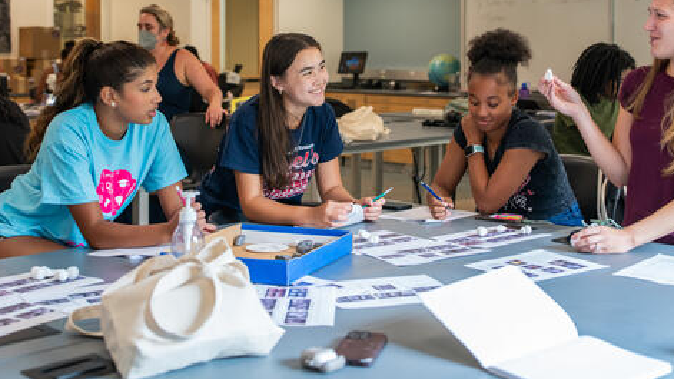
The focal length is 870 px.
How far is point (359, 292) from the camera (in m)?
1.887
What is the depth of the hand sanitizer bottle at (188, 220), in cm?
200.0
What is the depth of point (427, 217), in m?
2.754
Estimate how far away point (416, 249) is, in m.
2.270
